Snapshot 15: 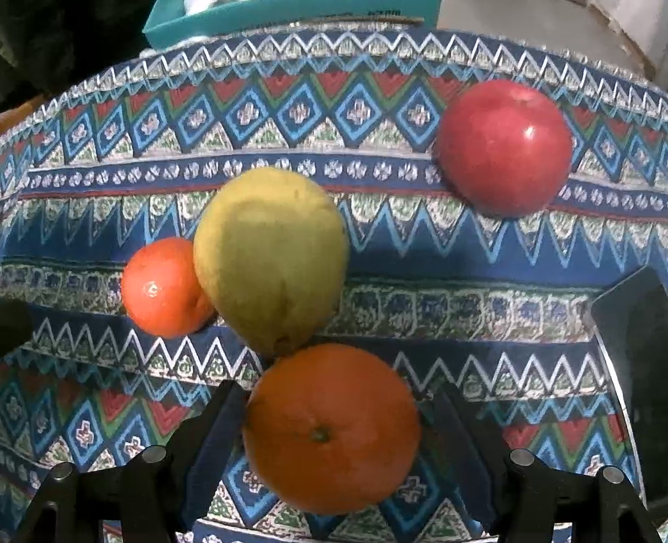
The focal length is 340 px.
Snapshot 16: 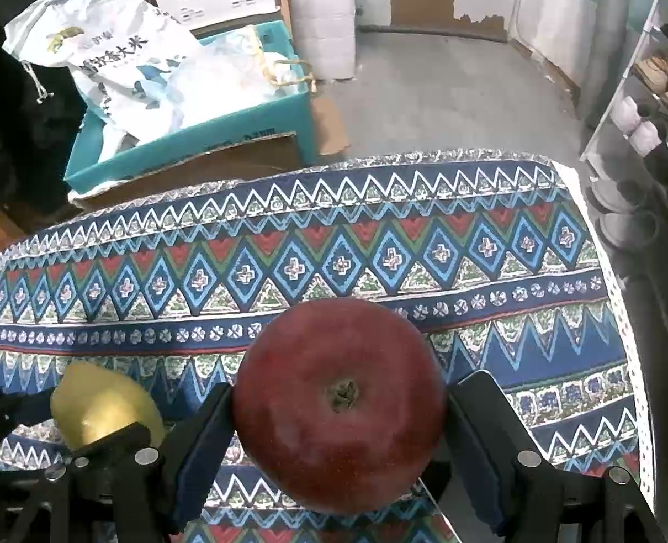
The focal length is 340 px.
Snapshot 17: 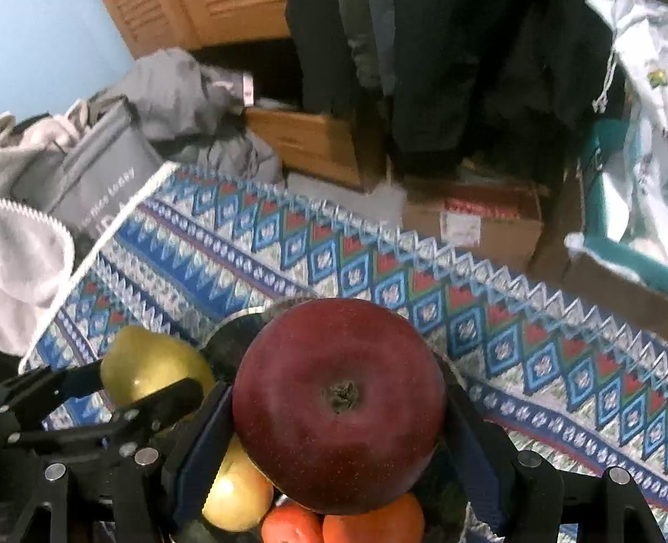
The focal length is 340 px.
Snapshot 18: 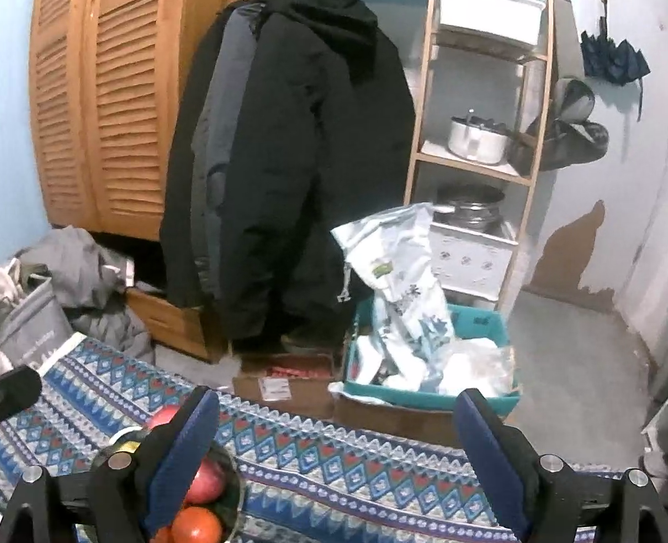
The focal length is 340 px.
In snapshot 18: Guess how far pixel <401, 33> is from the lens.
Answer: The camera is 836 mm from pixel <401, 33>.
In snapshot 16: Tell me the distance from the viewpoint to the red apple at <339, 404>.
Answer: Estimated at 79 mm.
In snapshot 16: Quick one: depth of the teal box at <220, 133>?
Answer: Close to 380 mm.
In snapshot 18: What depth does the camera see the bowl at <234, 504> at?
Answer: It's about 330 mm away.
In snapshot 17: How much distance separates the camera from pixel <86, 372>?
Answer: Somewhere near 163 mm.
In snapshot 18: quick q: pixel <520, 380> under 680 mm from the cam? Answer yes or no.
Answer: No
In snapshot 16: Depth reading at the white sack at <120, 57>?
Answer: Looks like 354 mm.
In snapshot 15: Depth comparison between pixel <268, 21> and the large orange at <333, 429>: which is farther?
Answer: Pixel <268, 21>, I'd say.
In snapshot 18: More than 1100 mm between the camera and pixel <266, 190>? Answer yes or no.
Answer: No
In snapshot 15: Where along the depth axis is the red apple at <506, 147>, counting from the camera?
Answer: Around 126 mm.
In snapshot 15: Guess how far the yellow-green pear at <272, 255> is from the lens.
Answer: Around 115 mm.
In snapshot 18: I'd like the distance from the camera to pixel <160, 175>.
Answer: Looks like 740 mm.
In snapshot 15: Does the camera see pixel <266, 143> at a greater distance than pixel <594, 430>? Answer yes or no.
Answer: Yes
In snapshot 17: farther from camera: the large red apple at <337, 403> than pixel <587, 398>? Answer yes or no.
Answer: No
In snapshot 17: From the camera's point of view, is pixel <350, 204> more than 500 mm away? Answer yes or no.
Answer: Yes
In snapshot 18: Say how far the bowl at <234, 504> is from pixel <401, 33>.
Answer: Around 1175 mm, point to point.
